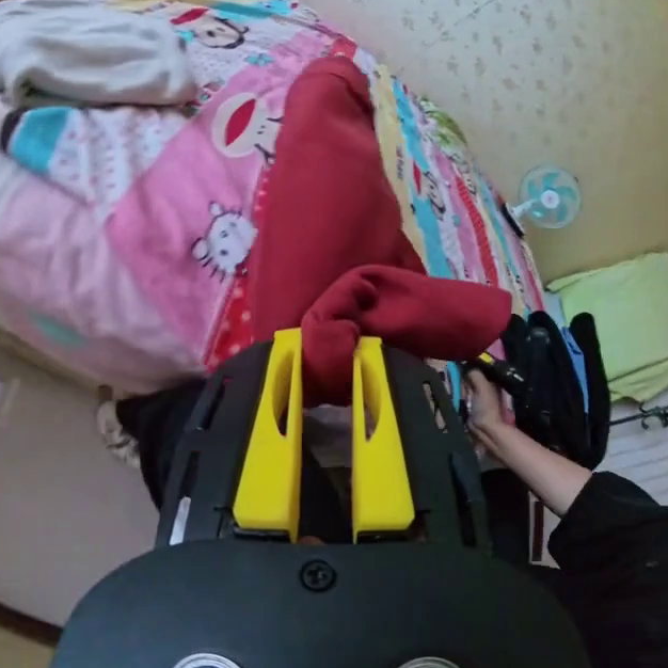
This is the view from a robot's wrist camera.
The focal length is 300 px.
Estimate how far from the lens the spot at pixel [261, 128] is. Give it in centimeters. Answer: Roughly 36.6 centimeters
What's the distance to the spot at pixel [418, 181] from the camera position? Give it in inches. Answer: Roughly 26.5 inches
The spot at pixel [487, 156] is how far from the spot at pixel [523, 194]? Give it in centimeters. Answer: Roughly 28.8 centimeters
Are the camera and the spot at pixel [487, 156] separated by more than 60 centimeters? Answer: Yes
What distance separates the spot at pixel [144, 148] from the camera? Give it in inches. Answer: Roughly 8.7 inches
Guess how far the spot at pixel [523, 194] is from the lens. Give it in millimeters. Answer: Roughly 1339 millimeters
